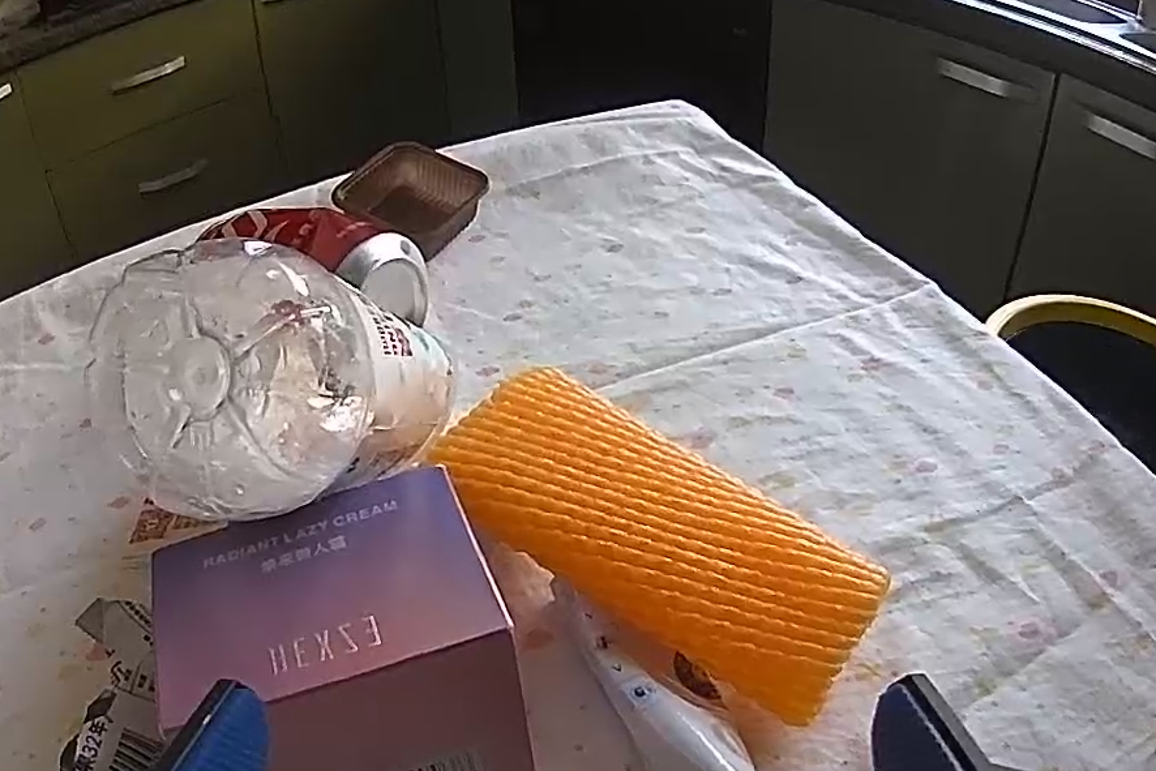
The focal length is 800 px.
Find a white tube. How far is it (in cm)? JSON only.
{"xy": [684, 767], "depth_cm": 19.0}
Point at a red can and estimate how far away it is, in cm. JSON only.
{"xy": [345, 244], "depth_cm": 31.3}
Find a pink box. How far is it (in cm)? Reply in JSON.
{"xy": [334, 647], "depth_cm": 15.7}
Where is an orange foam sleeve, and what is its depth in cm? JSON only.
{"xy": [659, 544], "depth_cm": 22.1}
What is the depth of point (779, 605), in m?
0.211
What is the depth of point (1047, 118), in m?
0.674
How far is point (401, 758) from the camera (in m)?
0.176
